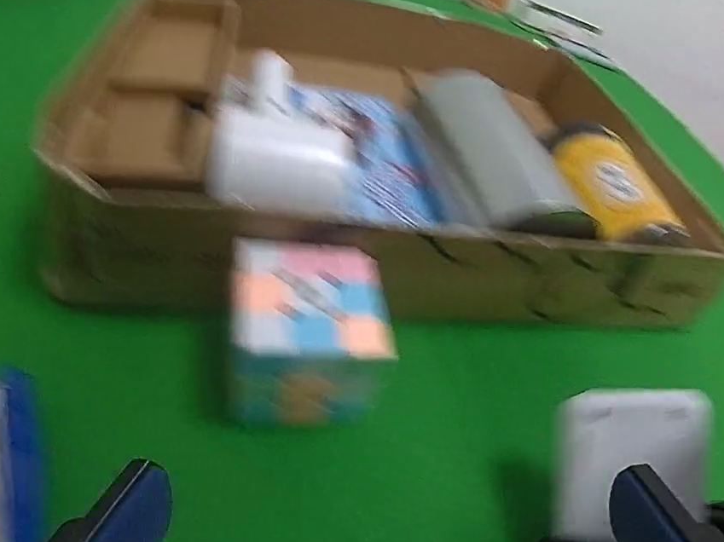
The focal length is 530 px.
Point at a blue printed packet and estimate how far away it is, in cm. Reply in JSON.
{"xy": [385, 164], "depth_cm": 31.9}
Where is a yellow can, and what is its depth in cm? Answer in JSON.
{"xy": [616, 181], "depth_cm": 29.8}
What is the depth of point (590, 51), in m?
0.939
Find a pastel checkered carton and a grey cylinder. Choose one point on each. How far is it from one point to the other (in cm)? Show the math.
Pastel checkered carton: at (309, 334), depth ≈ 19.7 cm
Grey cylinder: at (488, 147), depth ≈ 28.8 cm
Gap across the image ≈ 13.4 cm
Depth gap = 28.8 − 19.7 = 9.1 cm
Straight-line distance = √(gap across the image² + depth gap²) = √(13.4² + 9.1²) = 16.2 cm
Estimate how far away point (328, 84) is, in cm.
45.0
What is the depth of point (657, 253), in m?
0.285
